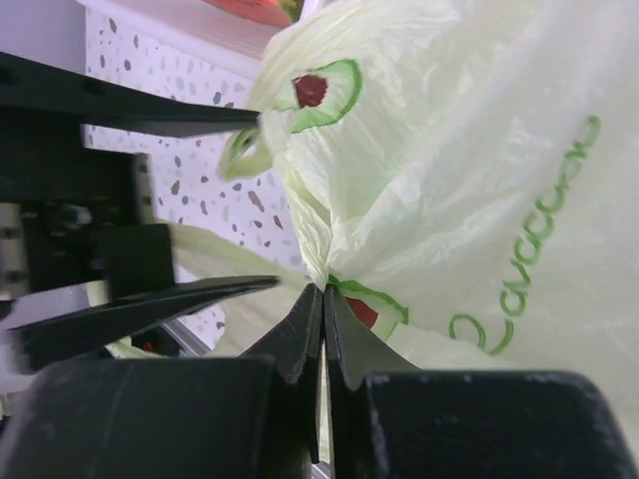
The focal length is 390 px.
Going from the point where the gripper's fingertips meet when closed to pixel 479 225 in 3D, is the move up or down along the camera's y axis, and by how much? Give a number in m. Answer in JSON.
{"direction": "up", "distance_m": 0.028}

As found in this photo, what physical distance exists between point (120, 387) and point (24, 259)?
0.20 meters

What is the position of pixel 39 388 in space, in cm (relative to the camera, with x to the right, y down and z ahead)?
(-2.4, 1.2, 3.2)

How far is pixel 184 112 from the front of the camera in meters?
0.20

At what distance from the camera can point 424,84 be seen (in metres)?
0.18

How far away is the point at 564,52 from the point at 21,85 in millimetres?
232

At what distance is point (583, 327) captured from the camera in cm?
19.6

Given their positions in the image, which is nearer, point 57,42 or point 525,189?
point 525,189

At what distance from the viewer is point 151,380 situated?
0.107 feet

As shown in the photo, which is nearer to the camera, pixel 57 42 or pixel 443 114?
pixel 443 114

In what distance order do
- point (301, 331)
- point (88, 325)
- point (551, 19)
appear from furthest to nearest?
point (88, 325) → point (551, 19) → point (301, 331)

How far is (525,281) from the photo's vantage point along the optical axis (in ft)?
0.66

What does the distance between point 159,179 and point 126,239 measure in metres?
0.36

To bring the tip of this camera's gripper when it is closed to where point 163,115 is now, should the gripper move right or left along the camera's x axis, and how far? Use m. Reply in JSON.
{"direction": "left", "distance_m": 0.080}

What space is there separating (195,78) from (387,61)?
1.172ft

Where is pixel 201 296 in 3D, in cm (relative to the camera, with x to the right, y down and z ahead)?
(-6.6, 2.7, 20.4)

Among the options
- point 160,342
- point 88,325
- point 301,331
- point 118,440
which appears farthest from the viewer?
point 160,342

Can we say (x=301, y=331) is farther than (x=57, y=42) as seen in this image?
No

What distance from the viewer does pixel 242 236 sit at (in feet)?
1.51

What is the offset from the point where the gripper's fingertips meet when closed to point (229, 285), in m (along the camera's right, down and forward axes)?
(-0.051, 0.004, 0.061)

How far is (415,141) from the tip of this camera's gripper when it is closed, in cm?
8.6

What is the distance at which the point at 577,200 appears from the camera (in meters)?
0.19

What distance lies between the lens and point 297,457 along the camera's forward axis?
63mm

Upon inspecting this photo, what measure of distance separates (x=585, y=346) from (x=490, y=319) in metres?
0.05

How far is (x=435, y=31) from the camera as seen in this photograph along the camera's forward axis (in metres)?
0.18

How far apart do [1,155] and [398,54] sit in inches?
7.21

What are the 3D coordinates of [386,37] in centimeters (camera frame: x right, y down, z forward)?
(2.7, -9.6, 18.0)
